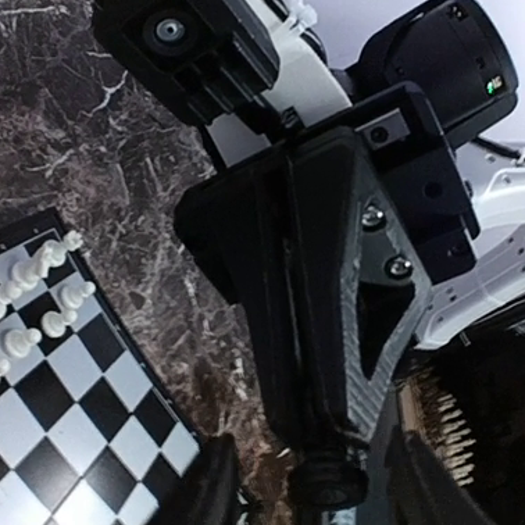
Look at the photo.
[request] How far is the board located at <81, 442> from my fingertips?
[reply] 204 millimetres
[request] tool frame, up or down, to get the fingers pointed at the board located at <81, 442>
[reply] down
